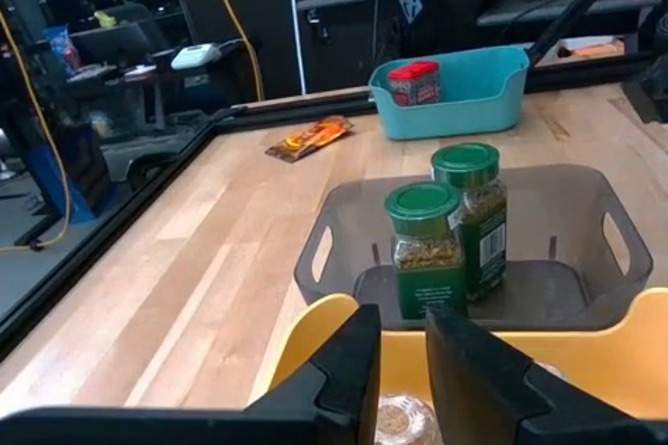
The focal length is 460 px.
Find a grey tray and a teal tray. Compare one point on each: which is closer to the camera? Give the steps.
Grey tray: at (578, 270), depth ≈ 35.2 cm
Teal tray: at (485, 72), depth ≈ 67.4 cm
Compare the depths: 35.2 < 67.4
Closer to the camera: grey tray
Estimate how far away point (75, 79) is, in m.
2.244
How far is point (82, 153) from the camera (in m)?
2.760
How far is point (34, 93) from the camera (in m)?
2.110
